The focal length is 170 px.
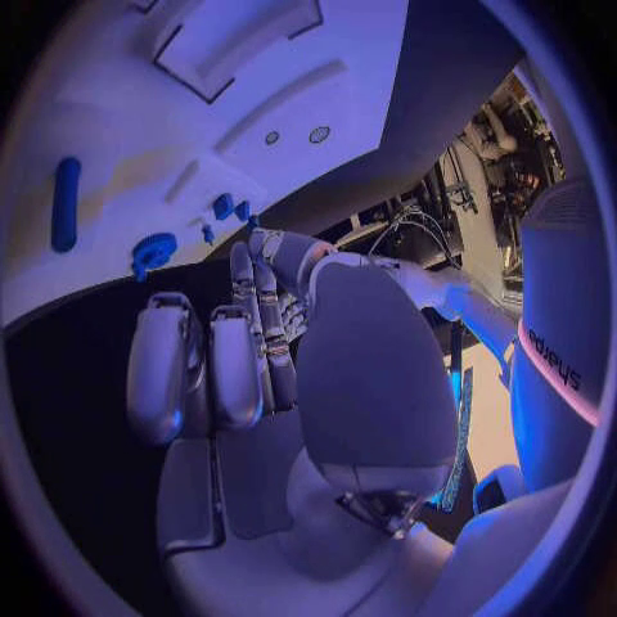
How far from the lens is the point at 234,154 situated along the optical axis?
12.3 cm

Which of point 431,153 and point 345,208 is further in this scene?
point 345,208

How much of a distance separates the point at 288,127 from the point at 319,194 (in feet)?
0.725

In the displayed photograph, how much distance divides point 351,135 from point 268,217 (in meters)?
0.204

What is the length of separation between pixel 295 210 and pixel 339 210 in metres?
0.214

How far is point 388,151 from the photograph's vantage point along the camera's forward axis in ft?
0.753

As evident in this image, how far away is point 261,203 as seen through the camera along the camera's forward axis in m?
0.245

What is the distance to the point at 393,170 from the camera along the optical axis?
322 millimetres

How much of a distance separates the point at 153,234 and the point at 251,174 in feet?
0.440

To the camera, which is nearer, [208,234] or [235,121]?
[235,121]

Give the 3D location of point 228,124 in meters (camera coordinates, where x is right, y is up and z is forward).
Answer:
(-0.057, 0.110, 0.094)

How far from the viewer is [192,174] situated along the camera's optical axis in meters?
0.118

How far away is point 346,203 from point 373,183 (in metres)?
0.109

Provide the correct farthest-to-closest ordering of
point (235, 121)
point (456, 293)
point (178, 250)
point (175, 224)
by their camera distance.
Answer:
1. point (456, 293)
2. point (178, 250)
3. point (175, 224)
4. point (235, 121)

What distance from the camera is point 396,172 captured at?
34.0 cm

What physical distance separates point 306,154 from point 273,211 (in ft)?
0.476

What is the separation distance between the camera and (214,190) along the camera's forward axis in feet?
0.504

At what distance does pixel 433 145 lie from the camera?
0.233m

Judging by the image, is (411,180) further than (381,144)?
Yes

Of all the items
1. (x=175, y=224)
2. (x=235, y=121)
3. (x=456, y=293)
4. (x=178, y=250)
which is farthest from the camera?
(x=456, y=293)

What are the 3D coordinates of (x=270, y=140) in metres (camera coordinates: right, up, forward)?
(-0.031, 0.120, 0.127)

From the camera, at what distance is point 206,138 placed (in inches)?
3.75

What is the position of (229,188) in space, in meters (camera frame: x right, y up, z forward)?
(-0.083, 0.105, 0.163)
